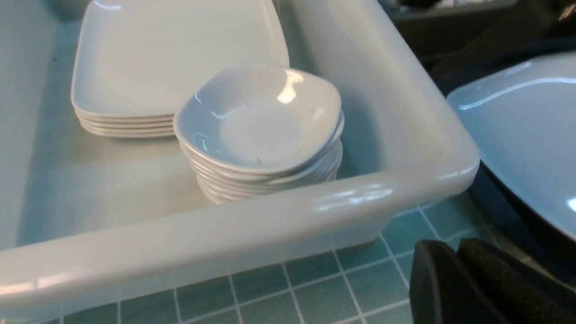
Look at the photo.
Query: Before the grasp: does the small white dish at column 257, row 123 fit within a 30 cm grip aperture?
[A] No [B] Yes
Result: B
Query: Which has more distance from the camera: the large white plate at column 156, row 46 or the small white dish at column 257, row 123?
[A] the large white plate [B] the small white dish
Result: A
